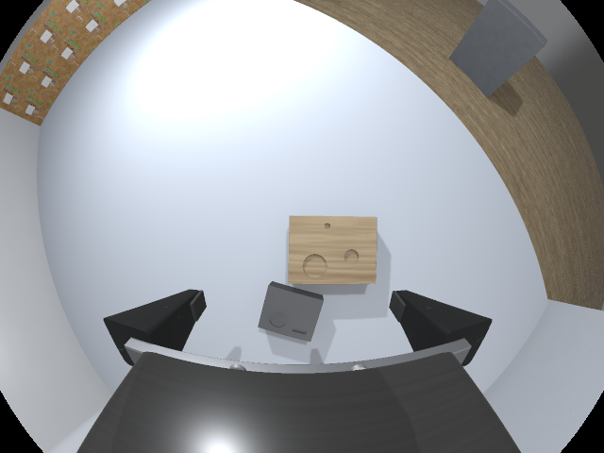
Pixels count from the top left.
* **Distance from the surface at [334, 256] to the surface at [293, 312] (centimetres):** 9
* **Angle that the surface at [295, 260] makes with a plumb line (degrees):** 90
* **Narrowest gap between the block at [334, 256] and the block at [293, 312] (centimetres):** 1
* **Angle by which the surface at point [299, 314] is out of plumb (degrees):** 90
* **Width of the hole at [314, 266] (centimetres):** 3
